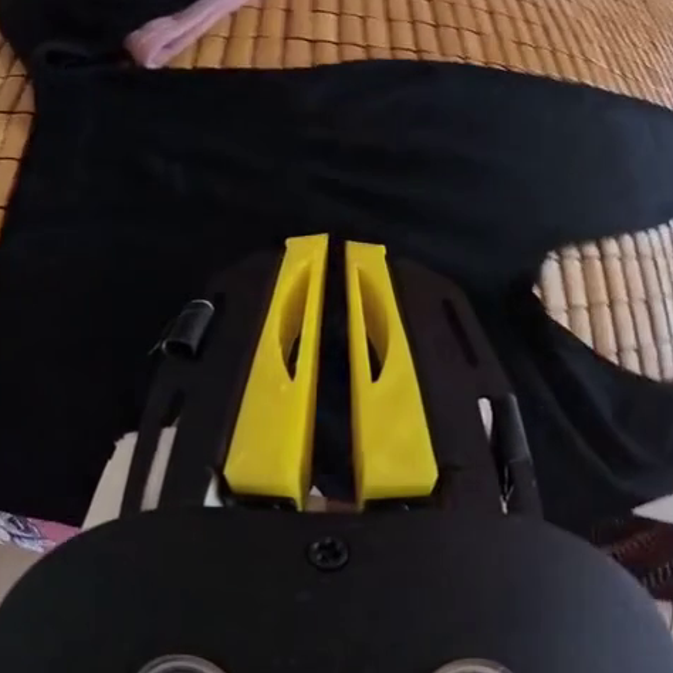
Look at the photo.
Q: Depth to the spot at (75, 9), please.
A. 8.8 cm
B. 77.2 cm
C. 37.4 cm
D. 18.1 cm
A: D
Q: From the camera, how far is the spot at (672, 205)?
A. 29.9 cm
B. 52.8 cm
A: A
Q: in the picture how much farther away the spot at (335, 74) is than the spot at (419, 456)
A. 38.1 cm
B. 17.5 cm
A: B
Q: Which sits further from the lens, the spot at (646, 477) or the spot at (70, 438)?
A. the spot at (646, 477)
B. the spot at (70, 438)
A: A
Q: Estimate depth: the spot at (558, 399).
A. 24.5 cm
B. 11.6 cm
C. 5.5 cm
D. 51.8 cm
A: A
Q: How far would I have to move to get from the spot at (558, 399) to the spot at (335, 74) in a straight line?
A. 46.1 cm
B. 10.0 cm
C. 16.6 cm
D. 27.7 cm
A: D
